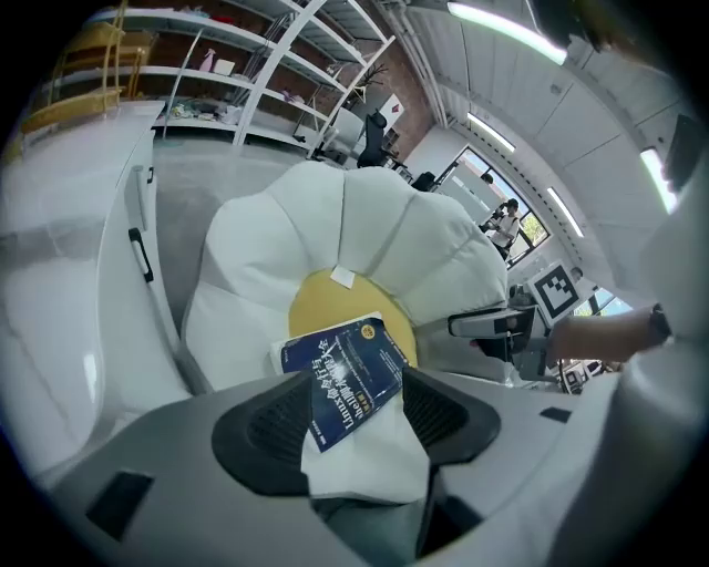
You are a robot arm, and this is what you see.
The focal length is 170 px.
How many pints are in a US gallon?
8 pints
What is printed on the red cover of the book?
The book's cover is dark blue, not red, and it has white text including the word Linux.
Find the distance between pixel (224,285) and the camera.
Around 24.1 centimetres.
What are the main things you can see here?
A book, a padded petal-shaped seat, shelves, a person, ceiling lights
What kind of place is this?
An indoor workspace or lab
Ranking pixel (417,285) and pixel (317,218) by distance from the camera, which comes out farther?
Pixel (417,285).
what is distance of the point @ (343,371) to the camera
Around 27.3 centimetres.
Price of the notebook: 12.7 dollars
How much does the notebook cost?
12.7 dollars
